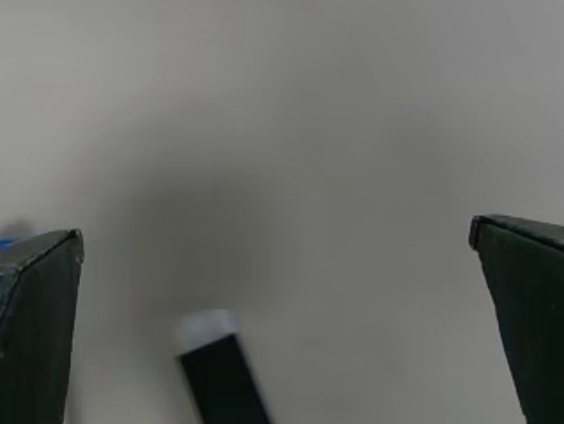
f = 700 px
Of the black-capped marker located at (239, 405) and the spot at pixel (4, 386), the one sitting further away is the black-capped marker located at (239, 405).
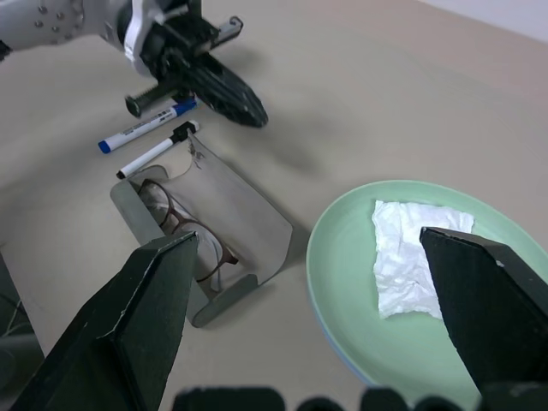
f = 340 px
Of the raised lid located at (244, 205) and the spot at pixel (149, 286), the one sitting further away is the raised lid located at (244, 205).
